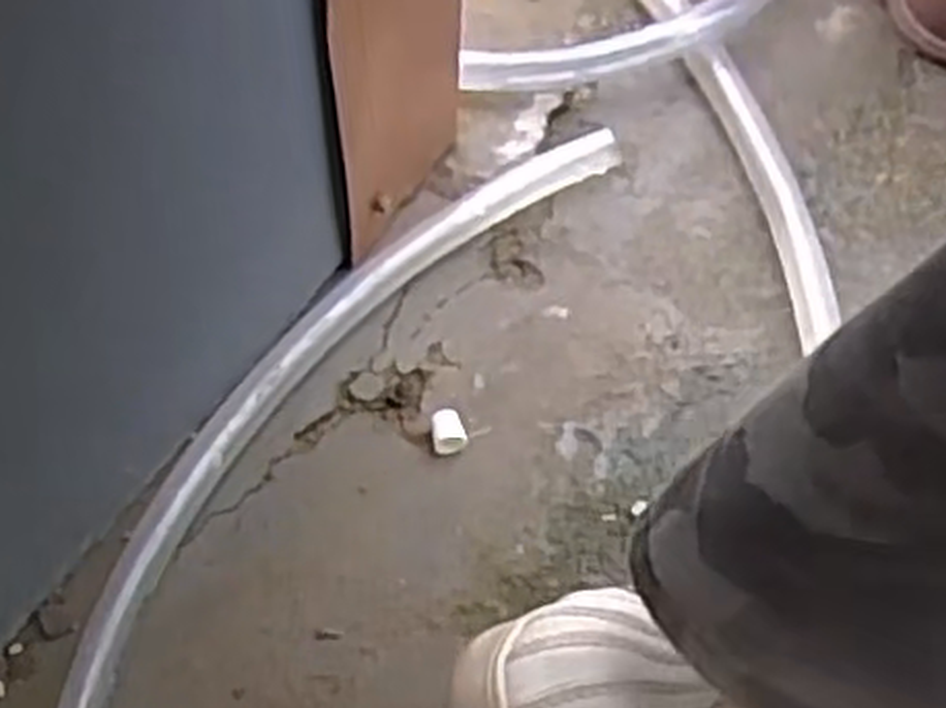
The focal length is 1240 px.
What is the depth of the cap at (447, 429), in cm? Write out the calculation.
Endpoints: (449, 408), (449, 455)
Actual span: about 2.4 cm
Span in pixels = 455 - 408 = 47 px
Distance = focal length * actual span / span in pixels = 1240 * 2.4 / 47 = 63.3 cm
